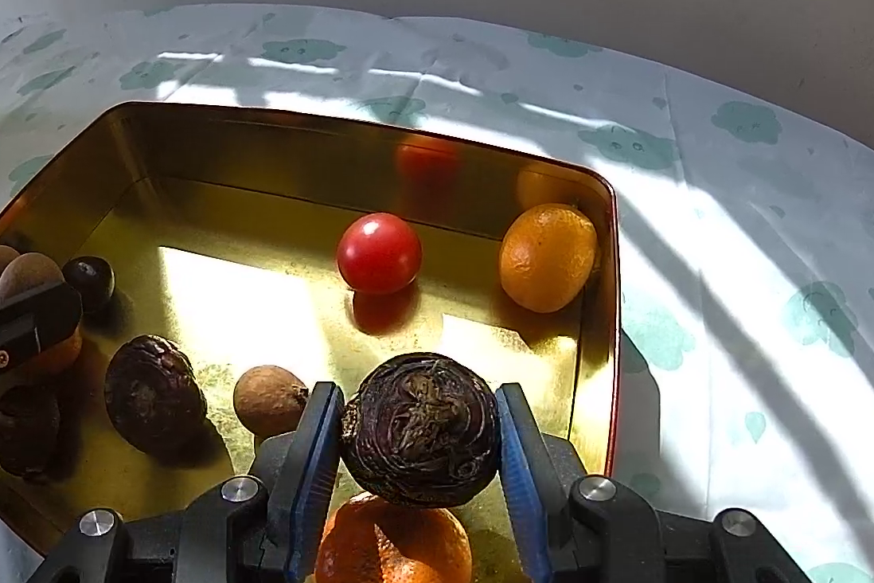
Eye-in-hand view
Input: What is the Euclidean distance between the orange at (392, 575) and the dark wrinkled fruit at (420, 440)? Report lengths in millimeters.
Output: 36
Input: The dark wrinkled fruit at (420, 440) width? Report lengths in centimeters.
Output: 3.5
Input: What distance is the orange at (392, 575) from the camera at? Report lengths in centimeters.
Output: 9.9
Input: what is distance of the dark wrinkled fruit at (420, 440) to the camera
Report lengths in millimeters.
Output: 98
